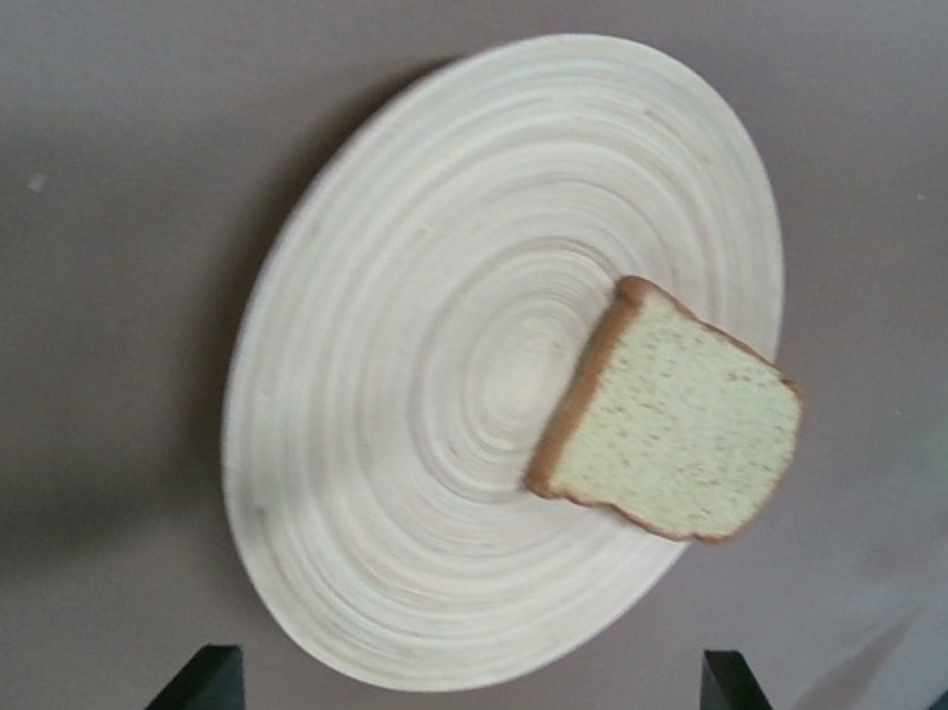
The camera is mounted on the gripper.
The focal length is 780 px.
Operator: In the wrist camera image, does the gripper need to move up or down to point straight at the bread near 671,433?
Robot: up
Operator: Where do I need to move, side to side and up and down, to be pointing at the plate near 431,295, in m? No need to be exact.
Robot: left: 0.03 m / up: 0.08 m
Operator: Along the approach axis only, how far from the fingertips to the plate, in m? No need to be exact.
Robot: 0.16 m
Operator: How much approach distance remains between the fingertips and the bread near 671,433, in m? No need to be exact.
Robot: 0.24 m
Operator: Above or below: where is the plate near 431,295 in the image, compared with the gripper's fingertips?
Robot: above
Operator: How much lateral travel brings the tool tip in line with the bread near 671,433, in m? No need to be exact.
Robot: right: 0.09 m
